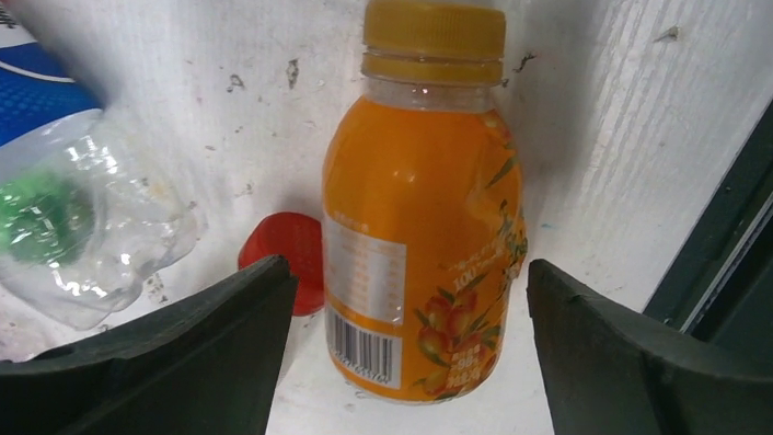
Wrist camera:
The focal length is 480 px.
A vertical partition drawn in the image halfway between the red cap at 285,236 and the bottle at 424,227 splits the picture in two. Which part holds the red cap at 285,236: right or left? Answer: left
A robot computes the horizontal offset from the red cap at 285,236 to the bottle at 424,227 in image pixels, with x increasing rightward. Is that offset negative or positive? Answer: positive
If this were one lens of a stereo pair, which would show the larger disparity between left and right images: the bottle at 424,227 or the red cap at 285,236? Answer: the bottle
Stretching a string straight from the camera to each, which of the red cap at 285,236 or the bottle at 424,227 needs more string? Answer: the red cap
